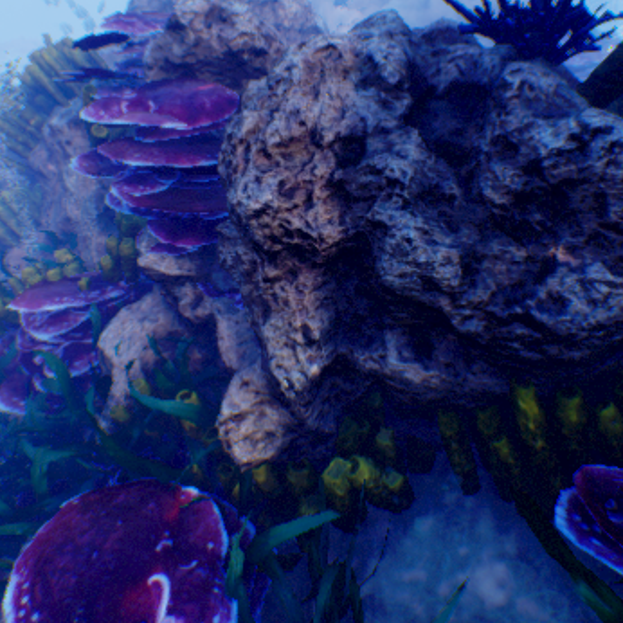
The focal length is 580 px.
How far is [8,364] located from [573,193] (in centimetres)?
482

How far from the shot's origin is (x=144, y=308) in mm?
4421

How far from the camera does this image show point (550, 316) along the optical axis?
2.29 meters

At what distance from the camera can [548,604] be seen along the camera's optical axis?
8.74 feet

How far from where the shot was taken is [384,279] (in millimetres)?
2416

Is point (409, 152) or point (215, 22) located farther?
point (215, 22)

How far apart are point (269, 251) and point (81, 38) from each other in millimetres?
73519

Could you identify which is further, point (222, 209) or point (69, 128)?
point (69, 128)

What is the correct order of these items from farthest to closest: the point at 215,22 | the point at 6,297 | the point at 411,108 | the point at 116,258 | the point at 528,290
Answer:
the point at 6,297
the point at 116,258
the point at 215,22
the point at 411,108
the point at 528,290

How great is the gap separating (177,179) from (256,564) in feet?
7.39

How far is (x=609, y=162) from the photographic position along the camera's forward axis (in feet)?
6.86

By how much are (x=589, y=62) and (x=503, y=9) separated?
9740 millimetres

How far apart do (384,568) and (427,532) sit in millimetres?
284

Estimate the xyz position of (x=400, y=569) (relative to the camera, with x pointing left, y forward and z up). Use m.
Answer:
(-0.45, 3.09, -1.25)

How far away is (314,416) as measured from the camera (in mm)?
3124

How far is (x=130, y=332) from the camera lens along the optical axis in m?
4.28

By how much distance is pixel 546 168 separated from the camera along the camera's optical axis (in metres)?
2.20

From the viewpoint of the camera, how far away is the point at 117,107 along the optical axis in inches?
138

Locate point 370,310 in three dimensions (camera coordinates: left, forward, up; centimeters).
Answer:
(-29, 286, 2)

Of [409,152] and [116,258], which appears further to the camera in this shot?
[116,258]

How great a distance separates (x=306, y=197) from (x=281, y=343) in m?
0.76

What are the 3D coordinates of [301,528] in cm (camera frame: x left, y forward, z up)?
(4, 278, -95)

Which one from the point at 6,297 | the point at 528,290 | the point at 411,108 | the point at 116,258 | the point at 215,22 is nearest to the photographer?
the point at 528,290
